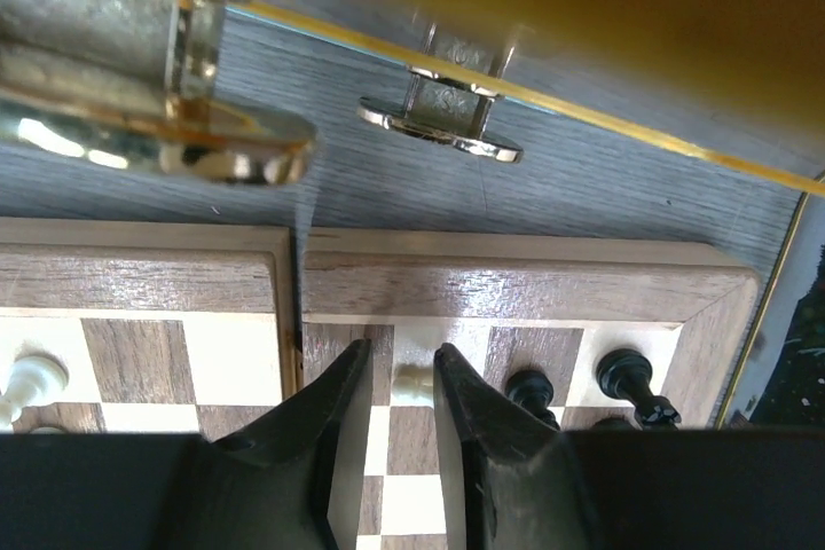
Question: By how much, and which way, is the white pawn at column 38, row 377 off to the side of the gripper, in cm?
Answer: It comes to 10.6 cm to the left.

